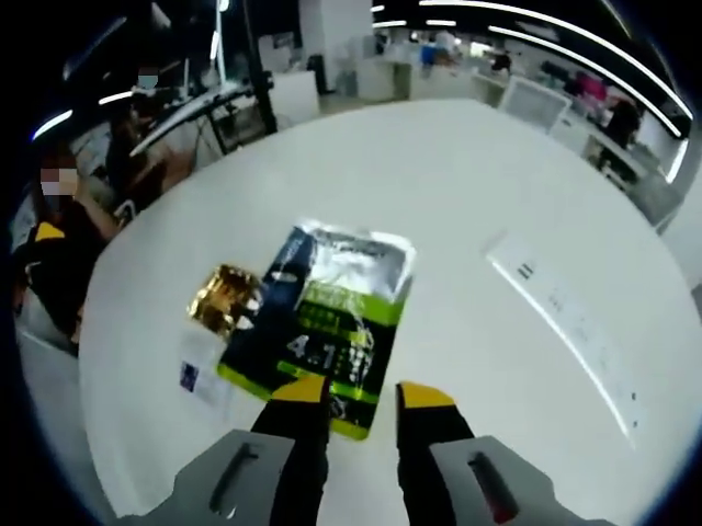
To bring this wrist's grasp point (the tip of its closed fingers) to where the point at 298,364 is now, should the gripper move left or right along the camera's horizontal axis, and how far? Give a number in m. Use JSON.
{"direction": "left", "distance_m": 0.054}

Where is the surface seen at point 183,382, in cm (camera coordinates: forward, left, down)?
(13.3, 14.7, 8.8)

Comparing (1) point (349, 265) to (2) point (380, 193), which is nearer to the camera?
(1) point (349, 265)

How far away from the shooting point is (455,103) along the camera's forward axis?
513mm

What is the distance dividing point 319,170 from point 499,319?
0.268 metres

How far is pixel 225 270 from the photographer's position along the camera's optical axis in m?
0.194

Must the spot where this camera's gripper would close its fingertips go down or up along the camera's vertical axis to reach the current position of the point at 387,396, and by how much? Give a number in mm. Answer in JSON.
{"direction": "down", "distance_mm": 20}

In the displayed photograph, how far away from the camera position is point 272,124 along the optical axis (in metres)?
0.531

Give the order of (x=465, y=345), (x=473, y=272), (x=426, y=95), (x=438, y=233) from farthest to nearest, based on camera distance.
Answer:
(x=426, y=95)
(x=438, y=233)
(x=473, y=272)
(x=465, y=345)

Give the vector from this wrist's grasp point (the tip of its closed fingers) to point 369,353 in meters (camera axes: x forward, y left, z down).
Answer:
(0.018, 0.008, -0.004)

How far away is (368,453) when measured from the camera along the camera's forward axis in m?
0.110

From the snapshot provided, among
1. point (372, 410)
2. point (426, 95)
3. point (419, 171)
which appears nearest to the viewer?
point (372, 410)

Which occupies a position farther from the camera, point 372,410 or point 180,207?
point 180,207

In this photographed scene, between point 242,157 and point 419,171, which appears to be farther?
point 242,157

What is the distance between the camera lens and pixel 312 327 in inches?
6.22

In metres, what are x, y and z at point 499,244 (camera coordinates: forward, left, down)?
(0.195, -0.130, -0.029)

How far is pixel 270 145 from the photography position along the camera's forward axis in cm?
36.3

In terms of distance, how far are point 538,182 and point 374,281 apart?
31.0 cm

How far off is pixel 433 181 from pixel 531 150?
1.007 feet

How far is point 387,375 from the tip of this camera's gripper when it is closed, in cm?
1.5

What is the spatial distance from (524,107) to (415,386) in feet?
5.229

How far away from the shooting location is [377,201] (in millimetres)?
236

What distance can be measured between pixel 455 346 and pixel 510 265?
0.317ft

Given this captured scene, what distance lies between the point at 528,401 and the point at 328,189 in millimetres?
282

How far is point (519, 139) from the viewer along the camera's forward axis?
36.6 cm

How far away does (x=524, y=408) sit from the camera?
0.371 feet

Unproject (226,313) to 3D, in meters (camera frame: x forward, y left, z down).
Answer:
(0.168, 0.113, 0.032)
